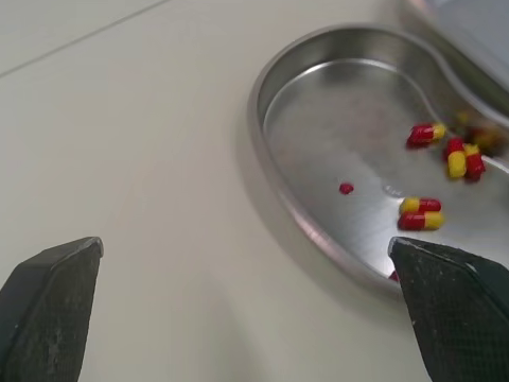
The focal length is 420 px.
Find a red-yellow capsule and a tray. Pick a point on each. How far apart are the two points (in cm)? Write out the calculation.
Red-yellow capsule: at (427, 221), depth ≈ 19.7 cm
Tray: at (338, 102), depth ≈ 24.7 cm
Gap in the image plane ≈ 7.5 cm
Depth gap = 24.7 - 19.7 = 5.0 cm
Straight-line distance = √(gap in the image plane² + depth gap²) = √(7.5² + 5.0²) = 9.0 cm
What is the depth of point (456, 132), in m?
0.222
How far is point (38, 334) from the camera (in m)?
0.064
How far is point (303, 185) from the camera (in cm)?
22.5
